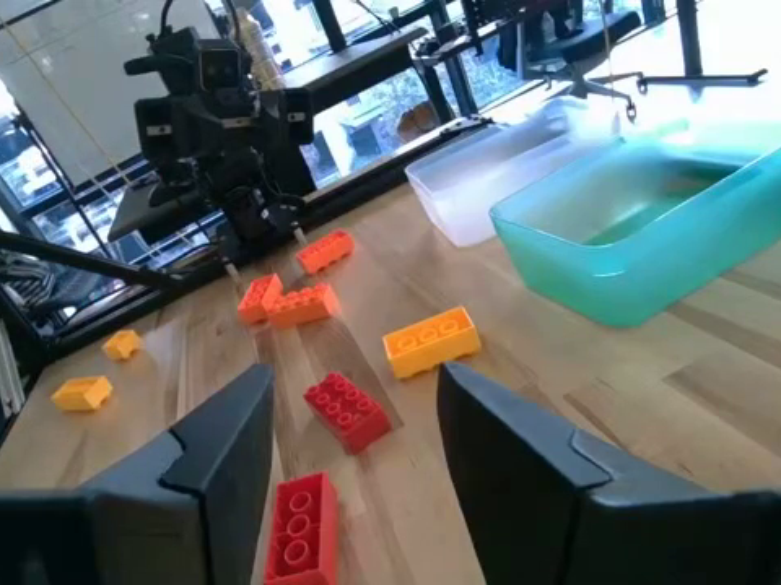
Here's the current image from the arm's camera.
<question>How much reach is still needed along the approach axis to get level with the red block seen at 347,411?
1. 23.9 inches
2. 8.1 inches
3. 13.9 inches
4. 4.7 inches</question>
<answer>2</answer>
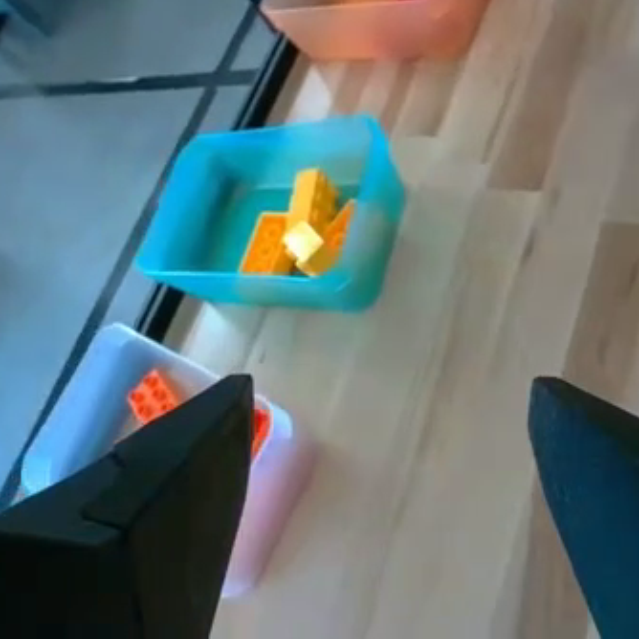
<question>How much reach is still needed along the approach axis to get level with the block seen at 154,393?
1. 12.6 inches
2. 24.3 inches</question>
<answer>1</answer>
